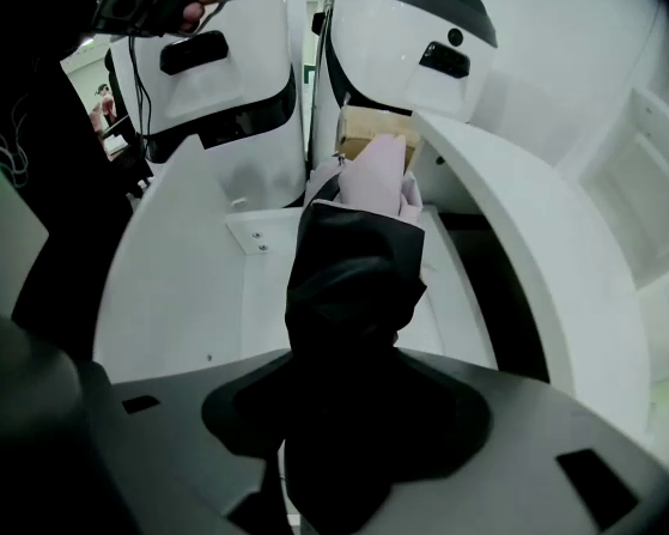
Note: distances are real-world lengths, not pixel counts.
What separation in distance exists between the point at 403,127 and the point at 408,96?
26.3cm

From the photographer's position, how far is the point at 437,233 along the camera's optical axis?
0.823 feet

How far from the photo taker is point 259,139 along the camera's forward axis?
0.424 m

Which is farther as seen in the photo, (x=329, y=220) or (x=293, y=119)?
(x=293, y=119)

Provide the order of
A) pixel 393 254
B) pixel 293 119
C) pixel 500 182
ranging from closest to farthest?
pixel 393 254, pixel 500 182, pixel 293 119

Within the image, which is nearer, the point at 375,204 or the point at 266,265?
the point at 375,204

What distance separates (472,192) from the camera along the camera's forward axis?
4.52 inches

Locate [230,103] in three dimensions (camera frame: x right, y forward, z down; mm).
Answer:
(-272, 323, -411)

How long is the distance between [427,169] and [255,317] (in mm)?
325

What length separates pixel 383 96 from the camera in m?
0.398

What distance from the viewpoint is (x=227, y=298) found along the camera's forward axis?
0.727 feet

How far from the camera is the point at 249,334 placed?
0.233 metres

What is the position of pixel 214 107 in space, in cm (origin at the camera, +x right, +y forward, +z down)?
(-31.2, 31.5, -40.2)

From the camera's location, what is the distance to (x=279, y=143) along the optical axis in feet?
1.492

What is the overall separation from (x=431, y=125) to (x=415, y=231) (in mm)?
165

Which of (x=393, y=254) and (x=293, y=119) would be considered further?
(x=293, y=119)

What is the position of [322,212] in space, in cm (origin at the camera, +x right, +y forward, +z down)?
(-0.6, 8.6, -2.7)

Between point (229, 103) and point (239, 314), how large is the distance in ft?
1.653

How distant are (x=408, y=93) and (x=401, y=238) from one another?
624 mm

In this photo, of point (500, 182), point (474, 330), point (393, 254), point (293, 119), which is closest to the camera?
point (393, 254)

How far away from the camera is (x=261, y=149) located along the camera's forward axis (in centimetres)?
44.8

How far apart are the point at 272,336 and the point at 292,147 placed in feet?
1.741

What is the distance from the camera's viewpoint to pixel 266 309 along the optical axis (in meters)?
0.249
